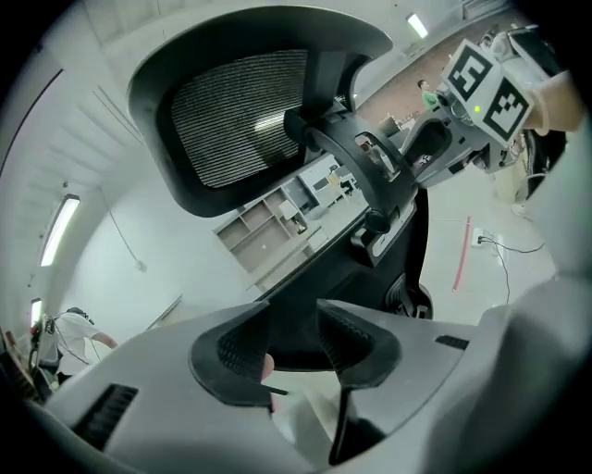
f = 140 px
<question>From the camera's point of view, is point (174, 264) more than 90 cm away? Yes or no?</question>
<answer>yes</answer>
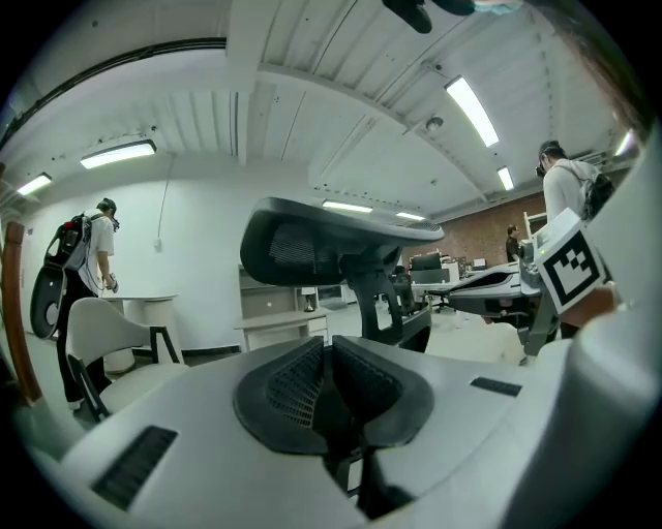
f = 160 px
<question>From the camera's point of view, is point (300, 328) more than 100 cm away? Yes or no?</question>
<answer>yes</answer>
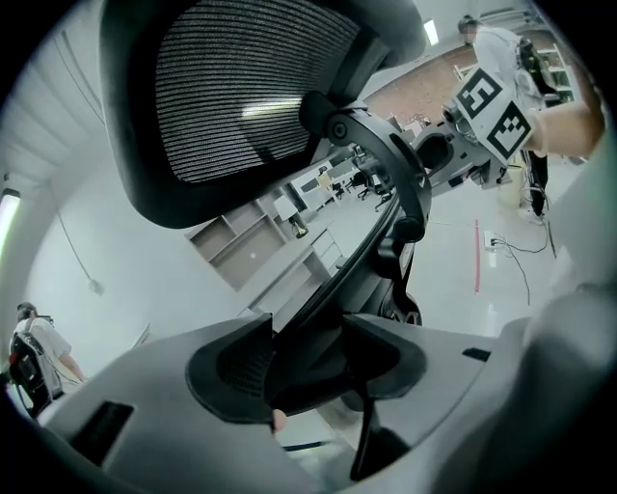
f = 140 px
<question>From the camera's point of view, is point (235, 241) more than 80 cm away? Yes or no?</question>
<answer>yes</answer>
